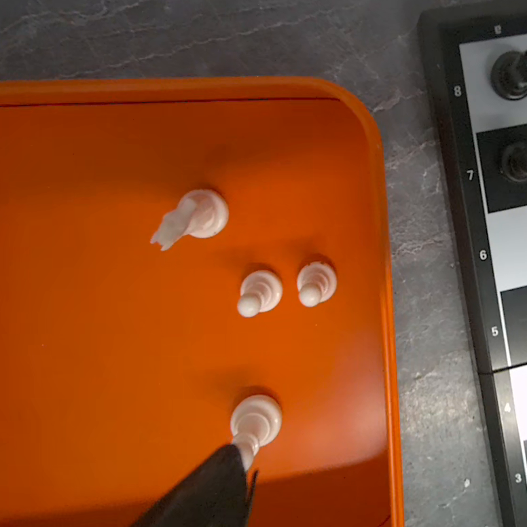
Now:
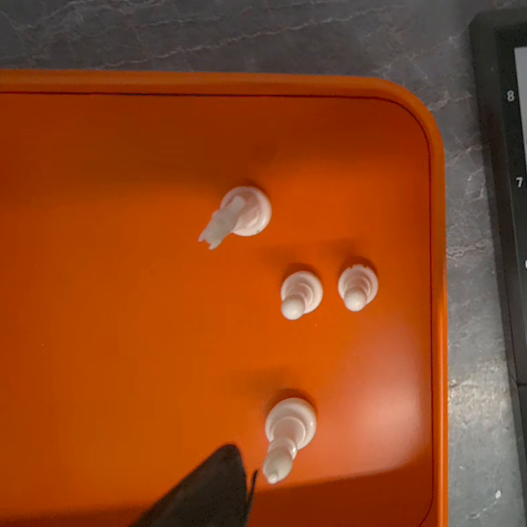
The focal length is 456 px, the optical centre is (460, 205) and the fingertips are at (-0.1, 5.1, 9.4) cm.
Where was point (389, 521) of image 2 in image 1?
[355, 513]
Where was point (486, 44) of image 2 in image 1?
[431, 41]
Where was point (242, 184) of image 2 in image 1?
[198, 188]
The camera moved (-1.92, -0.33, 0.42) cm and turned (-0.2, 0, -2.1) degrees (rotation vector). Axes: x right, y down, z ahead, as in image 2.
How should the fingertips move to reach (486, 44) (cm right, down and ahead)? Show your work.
Match in image 1: (431, 41)
Lens distortion: small
Corrected for the turn = (431, 41) rotated by (0.2, 0, 2.1) degrees = (437, 38)
Parallax in x = 437 - 486 = -49 px
Pixels from centre = 437 - 460 = -23 px
Depth = (focal length · move right - pixels from centre · move ahead) / parallax = (456 · (-1.92) - (-23) · 0.42) / (-49) = (-875.52 - (-9.66)) / (-49) = -865.86 / (-49) = 17.7 cm
Right of the camera ≈ 1.0 cm
Down from the camera ≈ -5.9 cm
Offset = (right, down, depth) - fingertips = (1.0, -5.9, 17.7) - (-0.1, 5.1, 9.4) = (1.1, -11.0, 8.3) cm
Between the fingers? no
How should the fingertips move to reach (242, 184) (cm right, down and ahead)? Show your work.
Match in image 1: (198, 188)
Lens distortion: small
Corrected for the turn = (198, 188) rotated by (0.2, 0, 2.1) degrees = (199, 177)
Parallax in x = 199 - 242 = -43 px
Pixels from centre = 199 - 460 = -261 px
Depth = (focal length · move right - pixels from centre · move ahead) / parallax = (456 · (-1.92) - (-261) · 0.42) / (-43) = (-875.52 - (-109.62)) / (-43) = -765.9 / (-43) = 17.8 cm
Right of the camera = (x - centre x) · depth / focal length = (242 - 460) · 17.8 / 456 = -8.5 cm
Down from the camera = (y - centre y) · depth / focal length = (184 - 205) · 17.8 / 456 = -0.8 cm
Offset = (right, down, depth) - fingertips = (-8.5, -0.8, 17.8) - (-0.1, 5.1, 9.4) = (-8.4, -5.9, 8.4) cm
Between the fingers? no
